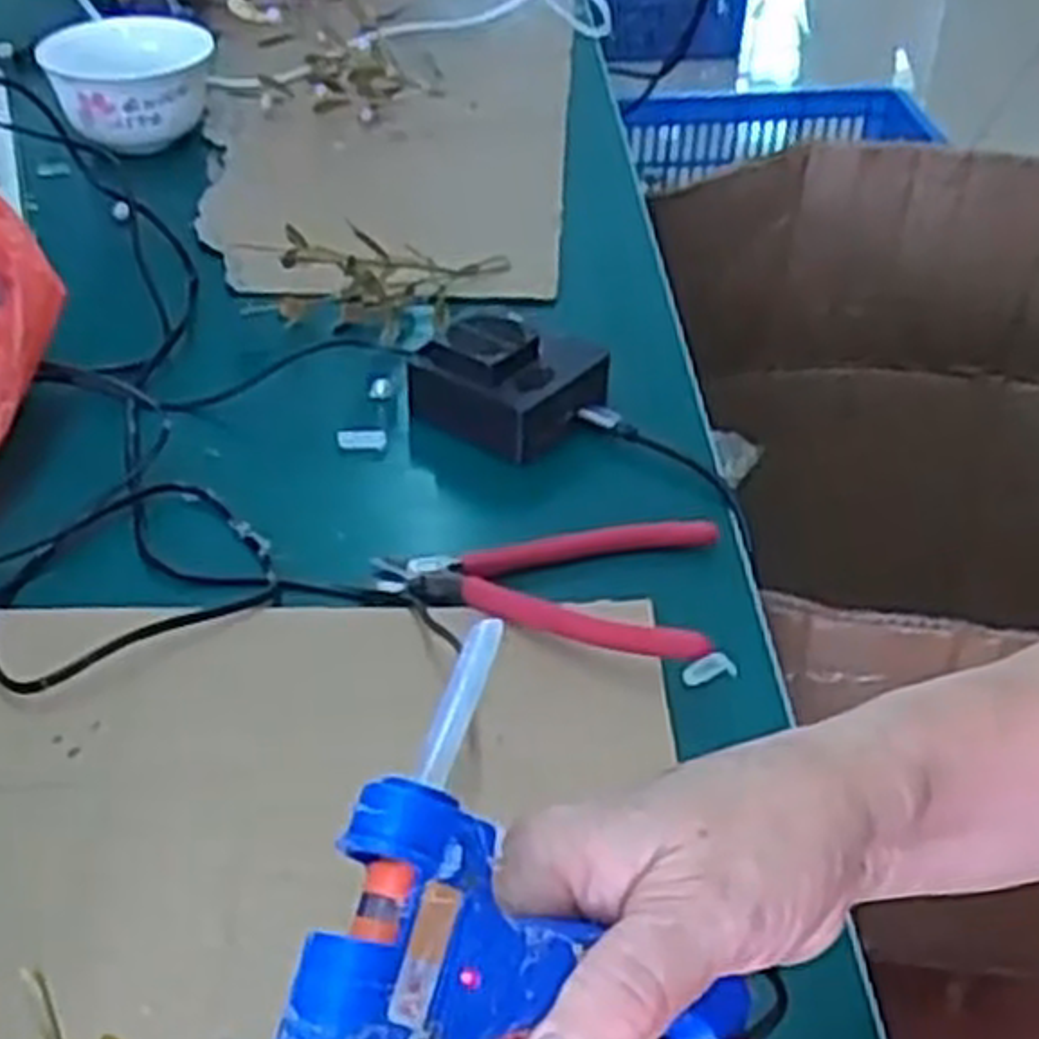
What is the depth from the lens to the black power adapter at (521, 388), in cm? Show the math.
Edges: (421, 348), (581, 416)
Actual size parallel to the image plane ≈ 8.6 cm
Apparent size = √((581 - 421)² + (416 - 348)²) = 174 px
Focal length ≈ 1340 px
Depth = focal length × actual size / apparent size = 1340 × 8.6 / 174 = 66.2 cm
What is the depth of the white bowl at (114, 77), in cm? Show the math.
Edges: (34, 59), (213, 59)
Actual size parallel to the image plane ≈ 12.4 cm
Apparent size = 213 - 34 = 179 px
Depth = focal length × actual size / apparent size = 1340 × 12.4 / 179 = 92.8 cm
